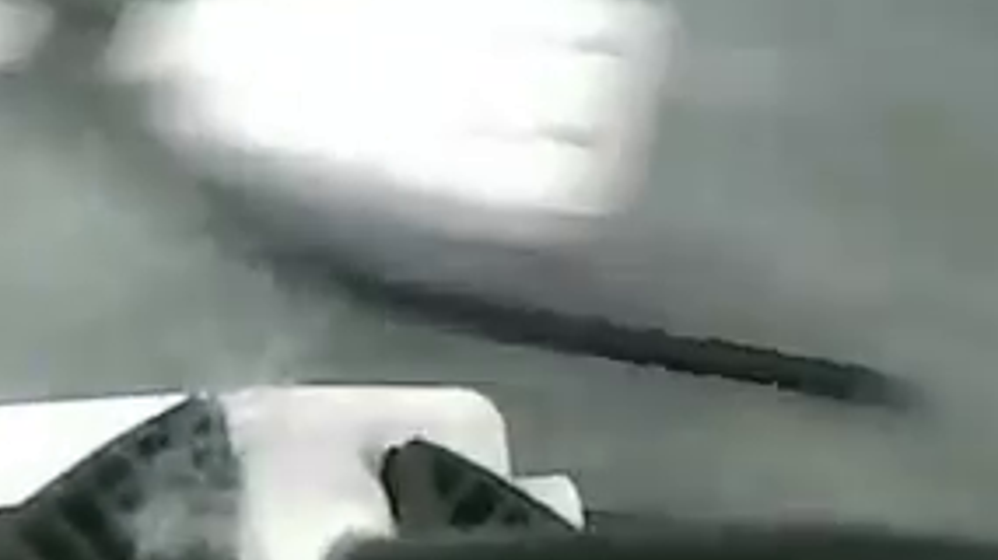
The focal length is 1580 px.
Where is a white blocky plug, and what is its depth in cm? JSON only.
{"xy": [449, 92], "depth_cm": 18.9}
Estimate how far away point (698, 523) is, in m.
0.203
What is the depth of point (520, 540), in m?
0.110
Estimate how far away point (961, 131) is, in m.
0.219
